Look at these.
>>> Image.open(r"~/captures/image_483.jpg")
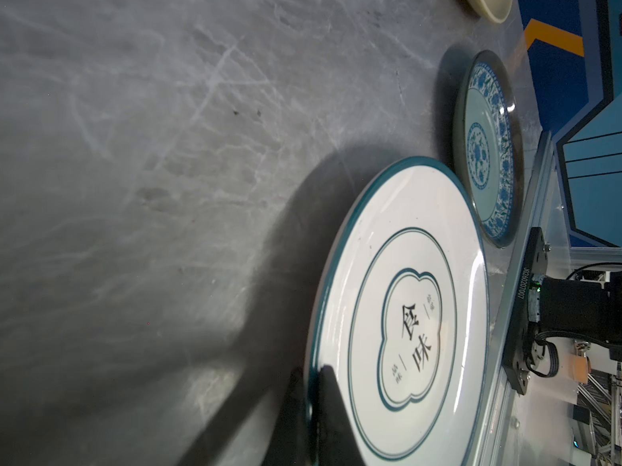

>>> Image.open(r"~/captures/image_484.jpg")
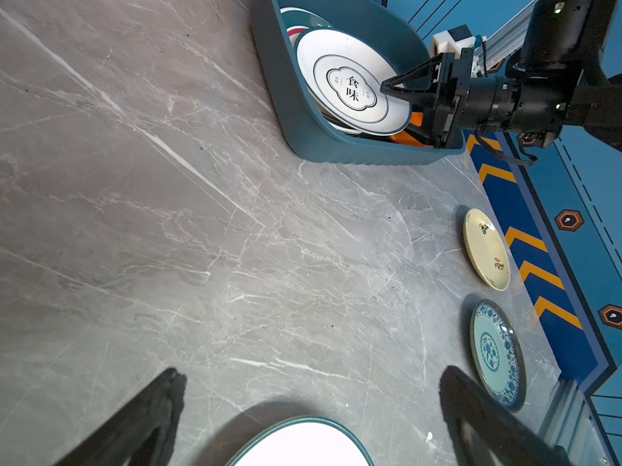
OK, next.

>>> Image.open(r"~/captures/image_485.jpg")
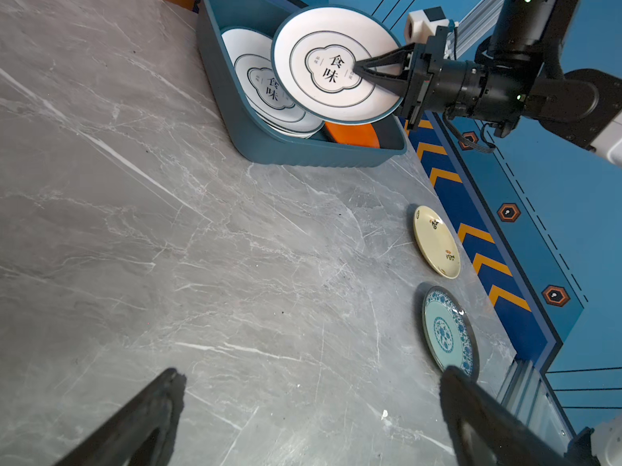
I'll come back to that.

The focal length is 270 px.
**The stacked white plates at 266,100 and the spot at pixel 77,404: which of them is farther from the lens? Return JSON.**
{"result": "stacked white plates at 266,100"}

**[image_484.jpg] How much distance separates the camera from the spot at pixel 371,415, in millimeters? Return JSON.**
{"result_mm": 272}

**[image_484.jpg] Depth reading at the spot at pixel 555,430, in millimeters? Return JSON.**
{"result_mm": 481}

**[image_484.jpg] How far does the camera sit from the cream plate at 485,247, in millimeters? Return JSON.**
{"result_mm": 539}

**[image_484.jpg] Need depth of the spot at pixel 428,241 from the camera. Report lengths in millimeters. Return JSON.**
{"result_mm": 429}

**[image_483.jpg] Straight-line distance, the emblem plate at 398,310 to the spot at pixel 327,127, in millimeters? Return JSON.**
{"result_mm": 96}

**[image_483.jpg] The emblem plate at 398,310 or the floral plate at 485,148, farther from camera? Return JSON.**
{"result": "floral plate"}

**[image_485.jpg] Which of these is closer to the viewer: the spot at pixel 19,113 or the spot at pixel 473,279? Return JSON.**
{"result": "spot at pixel 19,113"}

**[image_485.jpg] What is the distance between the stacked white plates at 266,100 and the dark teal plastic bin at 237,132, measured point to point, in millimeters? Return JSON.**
{"result_mm": 93}

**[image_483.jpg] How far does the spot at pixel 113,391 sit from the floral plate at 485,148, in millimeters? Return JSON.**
{"result_mm": 300}

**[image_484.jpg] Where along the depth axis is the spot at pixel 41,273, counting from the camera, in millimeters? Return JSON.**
{"result_mm": 168}

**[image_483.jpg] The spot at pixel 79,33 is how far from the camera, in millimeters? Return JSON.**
{"result_mm": 67}

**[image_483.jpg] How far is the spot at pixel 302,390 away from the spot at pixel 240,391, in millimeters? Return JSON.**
{"result_mm": 26}

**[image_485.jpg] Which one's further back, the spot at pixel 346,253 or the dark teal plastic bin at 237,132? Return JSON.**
{"result": "spot at pixel 346,253"}

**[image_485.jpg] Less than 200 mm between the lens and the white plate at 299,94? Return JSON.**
{"result": false}

